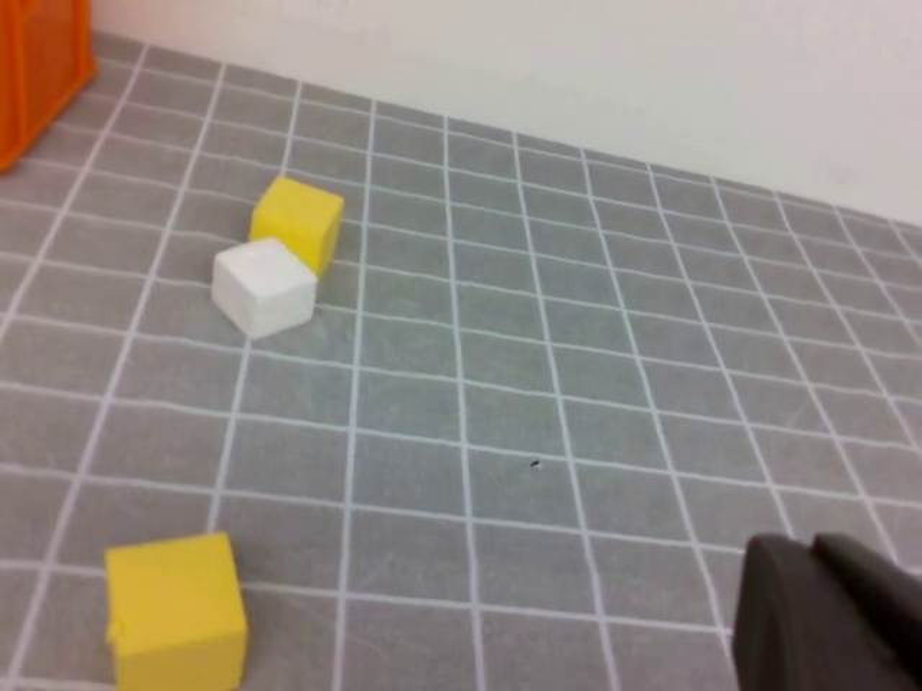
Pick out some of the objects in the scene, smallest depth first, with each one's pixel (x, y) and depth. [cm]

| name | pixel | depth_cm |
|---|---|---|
| yellow cube | [177, 621] | 25.2 |
| white cube | [261, 285] | 37.8 |
| yellow cube | [306, 219] | 41.1 |
| orange plastic object | [46, 58] | 44.3 |

